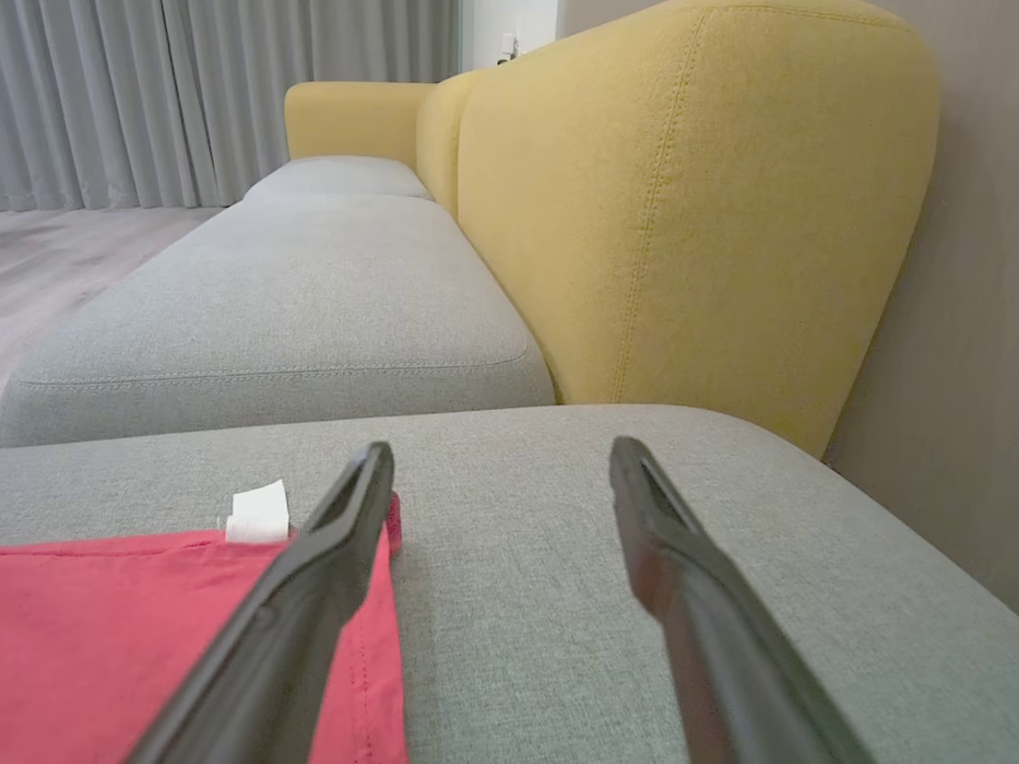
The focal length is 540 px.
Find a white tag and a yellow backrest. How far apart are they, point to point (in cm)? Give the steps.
White tag: at (258, 514), depth ~ 25.8 cm
Yellow backrest: at (690, 197), depth ~ 44.8 cm
Difference across the image ~ 36.1 cm
Depth difference = 44.8 - 25.8 = 19.0 cm
Distance = sqrt(difference across the image**2 + depth difference**2) = sqrt(36.1**2 + 19.0**2) = 40.8 cm
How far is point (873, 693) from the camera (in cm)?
20.2
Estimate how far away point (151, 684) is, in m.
0.179
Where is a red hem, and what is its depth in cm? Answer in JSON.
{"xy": [67, 634], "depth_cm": 19.2}
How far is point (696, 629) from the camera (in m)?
0.072
